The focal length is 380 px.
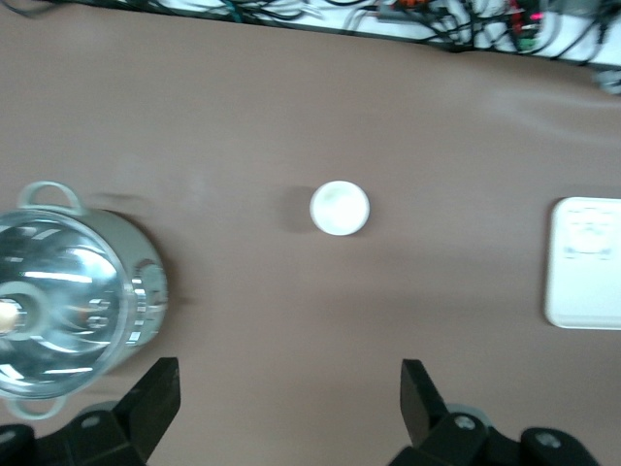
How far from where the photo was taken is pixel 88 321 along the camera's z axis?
525 mm

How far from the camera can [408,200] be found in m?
0.62

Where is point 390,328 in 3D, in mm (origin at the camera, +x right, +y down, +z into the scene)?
(128, 152, 627)

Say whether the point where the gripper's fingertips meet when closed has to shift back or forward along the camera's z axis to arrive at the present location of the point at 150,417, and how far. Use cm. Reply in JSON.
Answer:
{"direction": "back", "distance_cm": 3.9}

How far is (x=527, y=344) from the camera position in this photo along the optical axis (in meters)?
0.64

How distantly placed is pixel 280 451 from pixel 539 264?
0.54 meters

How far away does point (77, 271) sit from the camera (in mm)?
526

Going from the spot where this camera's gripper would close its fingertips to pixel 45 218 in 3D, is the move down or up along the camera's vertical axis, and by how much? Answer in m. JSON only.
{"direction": "up", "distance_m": 0.085}

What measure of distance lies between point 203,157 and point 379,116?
293 mm

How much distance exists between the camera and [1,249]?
47.9 centimetres

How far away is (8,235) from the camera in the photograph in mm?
478

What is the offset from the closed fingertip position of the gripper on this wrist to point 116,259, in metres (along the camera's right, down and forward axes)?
(-0.236, -0.034, 0.303)

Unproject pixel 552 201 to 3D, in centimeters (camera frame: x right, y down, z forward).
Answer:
(40.4, -6.0, 63.1)

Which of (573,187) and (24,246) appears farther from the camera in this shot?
(573,187)

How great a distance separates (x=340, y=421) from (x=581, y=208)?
54.3 cm

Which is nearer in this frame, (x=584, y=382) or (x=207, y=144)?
(x=207, y=144)

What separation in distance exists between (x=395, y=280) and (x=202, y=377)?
356mm

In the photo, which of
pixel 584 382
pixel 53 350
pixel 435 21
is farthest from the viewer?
pixel 584 382

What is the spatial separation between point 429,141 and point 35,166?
63.2 cm

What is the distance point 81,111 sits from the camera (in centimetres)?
58.7

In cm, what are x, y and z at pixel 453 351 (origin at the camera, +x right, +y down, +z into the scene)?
(23.7, 19.4, 63.3)

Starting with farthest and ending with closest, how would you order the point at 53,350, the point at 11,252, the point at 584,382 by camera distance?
the point at 584,382 → the point at 53,350 → the point at 11,252

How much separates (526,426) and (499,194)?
1.325 feet

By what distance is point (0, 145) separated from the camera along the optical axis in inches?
22.99

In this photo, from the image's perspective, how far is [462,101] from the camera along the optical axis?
0.62 metres

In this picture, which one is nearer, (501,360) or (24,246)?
(24,246)

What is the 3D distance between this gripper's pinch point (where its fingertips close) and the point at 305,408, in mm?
512
